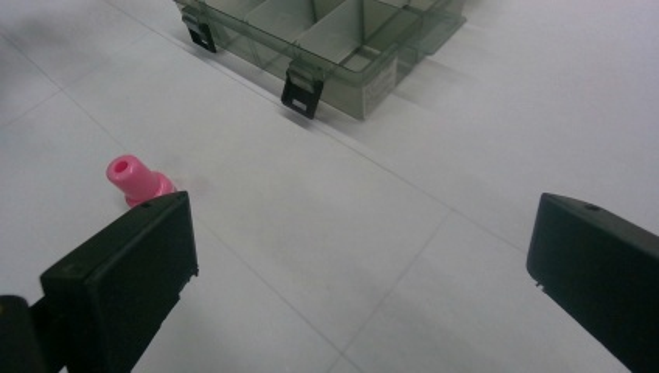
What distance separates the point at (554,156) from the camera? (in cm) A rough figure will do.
19
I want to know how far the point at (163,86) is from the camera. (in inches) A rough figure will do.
10
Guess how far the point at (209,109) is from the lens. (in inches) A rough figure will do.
10
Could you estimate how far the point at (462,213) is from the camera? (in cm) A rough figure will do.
18
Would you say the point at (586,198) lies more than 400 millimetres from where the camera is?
nope
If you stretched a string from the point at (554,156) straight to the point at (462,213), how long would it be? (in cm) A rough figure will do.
7
